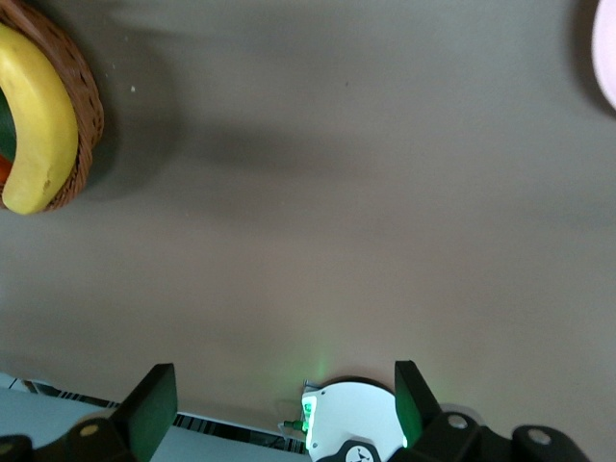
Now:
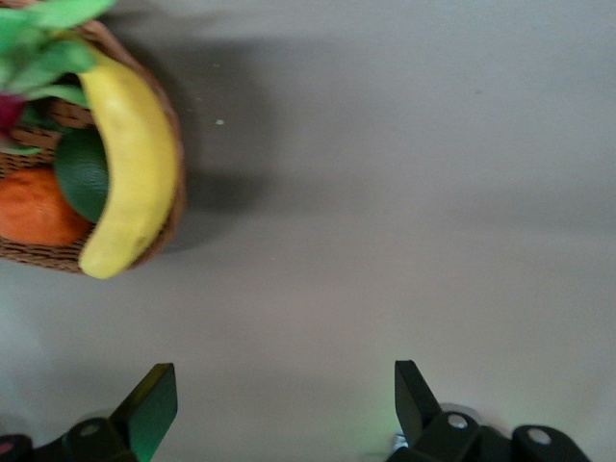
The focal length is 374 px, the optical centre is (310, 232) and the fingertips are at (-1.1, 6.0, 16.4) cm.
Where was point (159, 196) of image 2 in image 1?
[58, 147]
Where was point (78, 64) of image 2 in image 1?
out of view
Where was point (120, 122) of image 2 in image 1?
[13, 82]
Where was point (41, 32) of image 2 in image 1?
out of view
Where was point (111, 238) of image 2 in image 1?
[23, 180]
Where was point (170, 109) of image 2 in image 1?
[87, 73]
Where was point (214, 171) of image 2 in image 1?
[133, 131]
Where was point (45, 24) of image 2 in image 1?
out of view
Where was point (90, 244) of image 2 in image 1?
[8, 184]
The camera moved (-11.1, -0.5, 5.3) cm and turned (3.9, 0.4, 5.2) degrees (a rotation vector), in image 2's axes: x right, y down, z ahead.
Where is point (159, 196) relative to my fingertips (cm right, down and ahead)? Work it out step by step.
Match in image 1: (58, 147)
Lens distortion: small
Corrected for the turn = (58, 147) rotated by (-3.9, -0.4, -5.2) degrees = (51, 196)
Parallax in x = 51 − 159 = -108 px
Pixels from centre = 51 − 310 = -259 px
Depth = (focal length × move right − pixels from centre × move ahead) / parallax = (374 × (-11.1) − (-259) × 5.3) / (-108) = (-4151.4 − (-1372.7)) / (-108) = -2778.7 / (-108) = 25.7 cm
Right of the camera = (x − centre x) × depth / focal length = (159 − 310) × 25.7 / 374 = -10.4 cm
Down from the camera = (y − centre y) × depth / focal length = (196 − 232) × 25.7 / 374 = -2.5 cm
Offset = (right, down, depth) − fingertips = (-10.4, -2.5, 25.7) − (-1.1, 6.0, 16.4) = (-9.3, -8.5, 9.3) cm
Is that point where the fingertips would close? no
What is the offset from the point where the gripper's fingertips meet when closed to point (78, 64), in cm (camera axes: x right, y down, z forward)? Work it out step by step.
Match in image 1: out of view, so can't triangulate
Depth ≈ 20.4 cm
Right of the camera ≈ -12.8 cm
Down from the camera ≈ -9.3 cm
Offset = (right, down, depth) − fingertips = (-12.8, -9.3, 20.4) − (-1.1, 6.0, 16.4) = (-11.7, -15.3, 4.0) cm
Is that point where the fingertips would close? no
